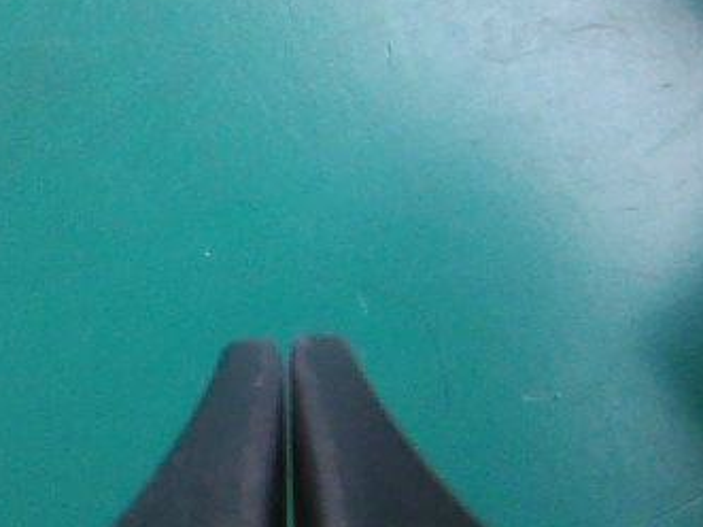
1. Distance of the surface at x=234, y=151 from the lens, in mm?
284 millimeters.
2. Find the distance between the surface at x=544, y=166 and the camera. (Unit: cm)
27.6 centimeters.
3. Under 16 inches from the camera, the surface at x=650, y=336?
Yes.
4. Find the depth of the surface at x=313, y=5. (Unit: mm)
277 millimeters.
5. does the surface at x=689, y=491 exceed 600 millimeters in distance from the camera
No.
